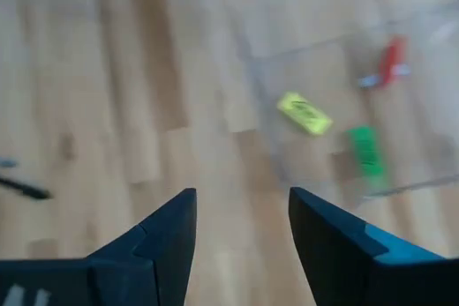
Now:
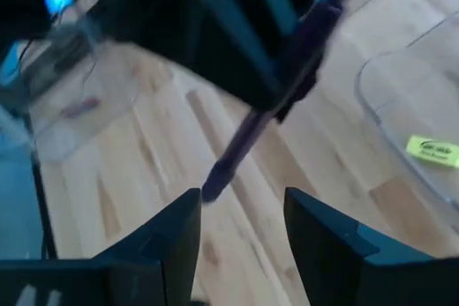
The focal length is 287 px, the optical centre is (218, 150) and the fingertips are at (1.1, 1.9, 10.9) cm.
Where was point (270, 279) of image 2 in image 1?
[118, 188]
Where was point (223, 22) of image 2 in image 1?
out of view
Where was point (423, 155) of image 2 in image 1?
[290, 114]
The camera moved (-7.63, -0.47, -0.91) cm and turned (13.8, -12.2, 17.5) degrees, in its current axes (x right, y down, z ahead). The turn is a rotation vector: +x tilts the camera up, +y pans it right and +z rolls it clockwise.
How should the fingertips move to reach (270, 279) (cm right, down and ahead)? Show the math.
In image 1: (118, 188)
Lens distortion: small
With the camera's turn undone = (118, 188) rotated by (-13.8, 12.2, -17.5) degrees = (204, 278)
Shift in x = 204 − 270 = -66 px
Pixels from centre = 204 − 218 = -14 px
Depth = (focal length × move right − pixels from centre × move ahead) ÷ shift = (287 × (-7.63) − (-14) × (-0.91)) ÷ (-66) = (-2189.81 − 12.74) ÷ (-66) = -2202.55 ÷ (-66) = 33.4 cm
Right of the camera ≈ 6.0 cm
Down from the camera ≈ 15.2 cm
From the fingertips = (right, down, depth) − fingertips = (6.0, 15.2, 33.4) − (1.1, 1.9, 10.9) = (4.9, 13.3, 22.5) cm
Would closing now pinch that exact spot? no
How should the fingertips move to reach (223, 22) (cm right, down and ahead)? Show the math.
In image 1: out of view, so can't triangulate
Estimated depth ≈ 9.4 cm
Right of the camera = (x − centre x) × depth ÷ focal length = (223 − 218) × 9.4 ÷ 287 = 0.2 cm
Down from the camera = (y − centre y) × depth ÷ focal length = (22 − 150) × 9.4 ÷ 287 = -4.2 cm
From the fingertips = (right, down, depth) − fingertips = (0.2, -4.2, 9.4) − (1.1, 1.9, 10.9) = (-0.9, -6.1, -1.5) cm
Would closing now pinch that exact spot? no
